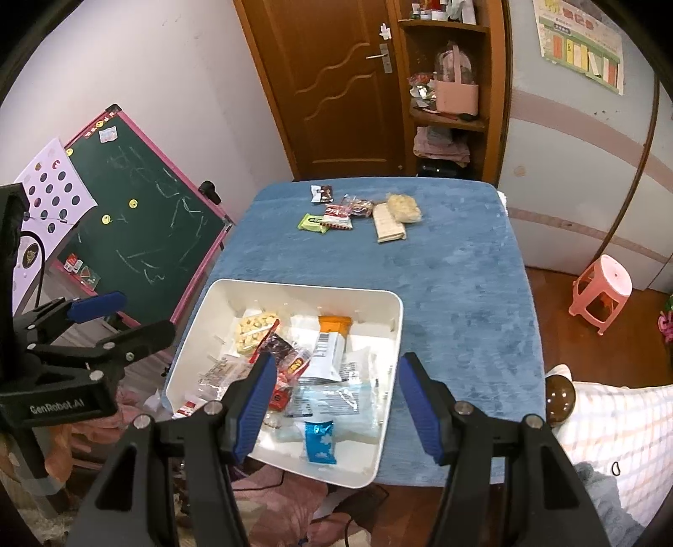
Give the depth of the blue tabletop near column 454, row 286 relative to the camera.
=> about 412 millimetres
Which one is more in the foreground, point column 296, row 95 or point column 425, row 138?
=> point column 425, row 138
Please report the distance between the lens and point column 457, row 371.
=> about 333 millimetres
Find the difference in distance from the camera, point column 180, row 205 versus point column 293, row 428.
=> about 408 millimetres
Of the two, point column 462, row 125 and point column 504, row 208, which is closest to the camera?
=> point column 504, row 208
